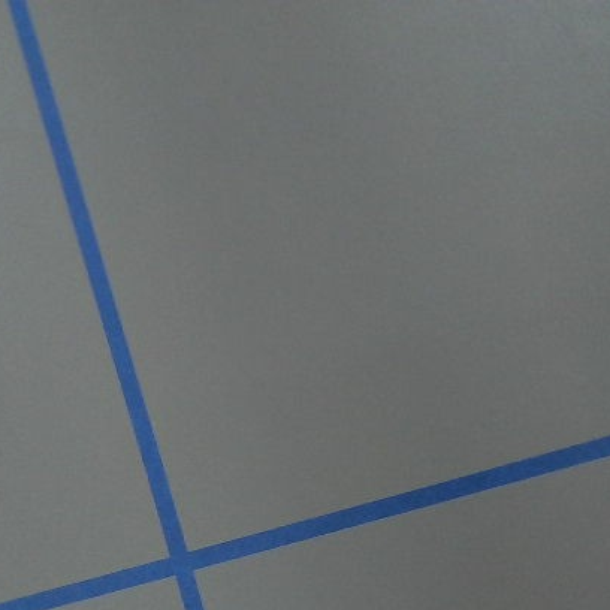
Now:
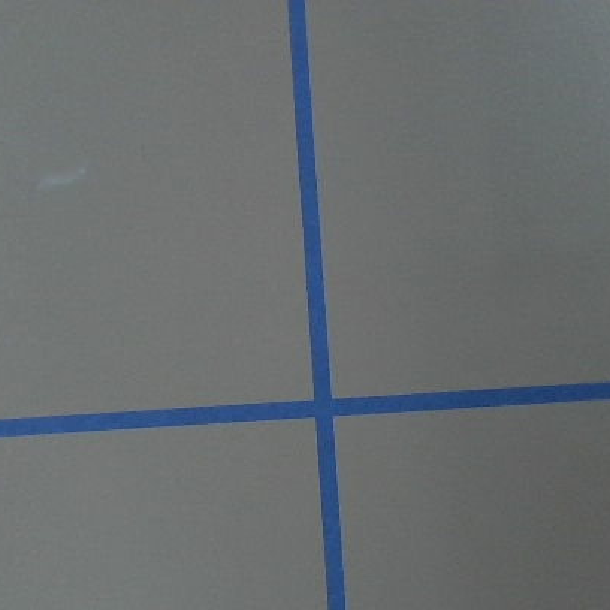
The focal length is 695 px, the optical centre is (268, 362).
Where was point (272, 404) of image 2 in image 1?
[128, 571]
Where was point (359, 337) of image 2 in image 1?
[202, 482]
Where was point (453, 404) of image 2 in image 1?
[316, 532]
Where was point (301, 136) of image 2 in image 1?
[97, 283]
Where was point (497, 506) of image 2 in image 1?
out of view
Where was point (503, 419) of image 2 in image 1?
[371, 537]
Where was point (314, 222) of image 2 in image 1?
[130, 370]
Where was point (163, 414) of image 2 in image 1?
[19, 605]
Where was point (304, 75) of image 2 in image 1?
[86, 217]
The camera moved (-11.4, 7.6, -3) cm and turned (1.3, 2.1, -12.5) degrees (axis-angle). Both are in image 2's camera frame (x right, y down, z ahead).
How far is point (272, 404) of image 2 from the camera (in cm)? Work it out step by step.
Same point in image 1: (128, 571)
Lens distortion: small
Corrected for the turn = (128, 571) rotated by (-1.3, -2.1, 12.5) degrees = (56, 551)
Parallax in x = 56 - 272 = -216 px
Pixels from centre = 56 - 268 = -212 px
Depth = (focal length * move right - pixels from centre * move ahead) / parallax = (695 * (-11.4) - (-212) * (-3)) / (-216) = (-7923 - 636) / (-216) = -8559 / (-216) = 39.6 cm
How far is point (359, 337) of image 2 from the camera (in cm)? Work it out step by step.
Same point in image 1: (202, 482)
Lens distortion: small
Corrected for the turn = (202, 482) rotated by (-1.3, -2.1, 12.5) degrees = (150, 479)
Parallax in x = 150 - 359 = -209 px
Pixels from centre = 150 - 268 = -118 px
Depth = (focal length * move right - pixels from centre * move ahead) / parallax = (695 * (-11.4) - (-118) * (-3)) / (-209) = (-7923 - 354) / (-209) = -8277 / (-209) = 39.6 cm
